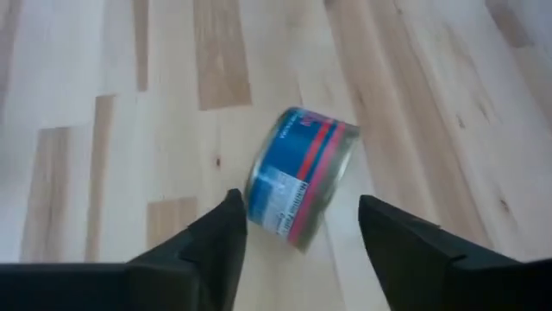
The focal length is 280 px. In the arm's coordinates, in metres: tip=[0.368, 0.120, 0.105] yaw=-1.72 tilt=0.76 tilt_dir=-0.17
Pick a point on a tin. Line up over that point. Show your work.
Tin: pixel (297, 169)
Spot straight below the gripper: (299, 223)
Error right in the image ≈ -0.001 m
Error up in the image ≈ 0.025 m
Image right, in the arm's axes = (cos(yaw), sin(yaw)) = (cos(-1.72), sin(-1.72)) = (-0.149, -0.989)
Image up, in the arm's axes = (-sin(yaw), cos(yaw)) = (0.989, -0.149)
Move = error right × image right + error up × image up = -0.001 × (-0.149, -0.989) + 0.025 × (0.989, -0.149) = (0.025, -0.003) m
Goal = tip + move = (0.368, 0.120) + (0.025, -0.003) = (0.393, 0.117) m
Length of the move = √(0.025² + (-0.003)²) = 0.025 m
Lined up already (within 0.02 m)? 0.025 ≥ 0.02, so no
